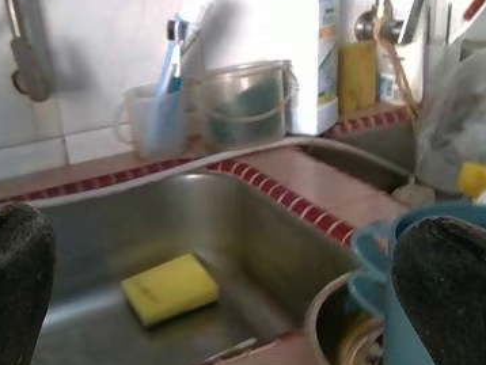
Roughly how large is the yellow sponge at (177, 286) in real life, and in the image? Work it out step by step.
Physical size ~ 9.5 cm
Opposite edges: (132, 306), (208, 274)
Size in the image = sqrt((208 - 132)**2 + (306 - 274)**2) = 82 px
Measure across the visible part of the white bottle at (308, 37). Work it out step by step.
Physical size ~ 6.2 cm
Opposite edges: (284, 37), (335, 37)
Size in the image = 335 - 284 = 51 px
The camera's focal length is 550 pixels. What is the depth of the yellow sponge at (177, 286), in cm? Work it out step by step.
Depth = focal length * physical size / size in the image = 550 * 9.5 / 82 = 63.7 cm
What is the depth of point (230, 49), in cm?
69.4
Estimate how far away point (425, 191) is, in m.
0.71
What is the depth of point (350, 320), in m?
0.31
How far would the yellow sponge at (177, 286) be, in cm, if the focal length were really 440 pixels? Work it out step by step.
Depth = focal length * physical size / size in the image = 440 * 9.5 / 82 = 51.0 cm
